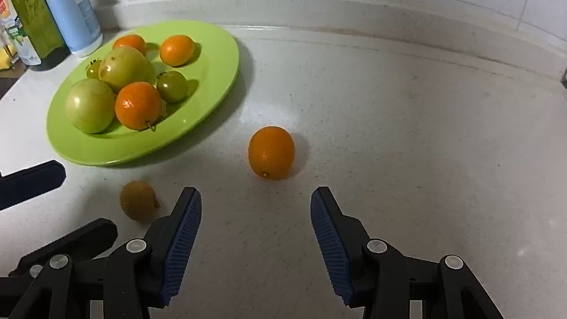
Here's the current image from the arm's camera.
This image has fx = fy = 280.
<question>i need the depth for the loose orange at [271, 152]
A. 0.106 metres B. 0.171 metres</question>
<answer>B</answer>
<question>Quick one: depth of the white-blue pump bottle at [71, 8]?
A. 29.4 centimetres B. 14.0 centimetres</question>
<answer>A</answer>
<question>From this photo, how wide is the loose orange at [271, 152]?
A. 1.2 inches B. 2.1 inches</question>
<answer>A</answer>
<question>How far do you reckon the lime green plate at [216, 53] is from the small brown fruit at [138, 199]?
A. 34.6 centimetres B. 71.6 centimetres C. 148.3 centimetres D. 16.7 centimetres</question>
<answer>D</answer>
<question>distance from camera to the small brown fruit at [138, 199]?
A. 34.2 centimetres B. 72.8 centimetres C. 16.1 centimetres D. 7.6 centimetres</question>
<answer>C</answer>
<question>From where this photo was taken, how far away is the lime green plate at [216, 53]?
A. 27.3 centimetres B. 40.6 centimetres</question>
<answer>A</answer>
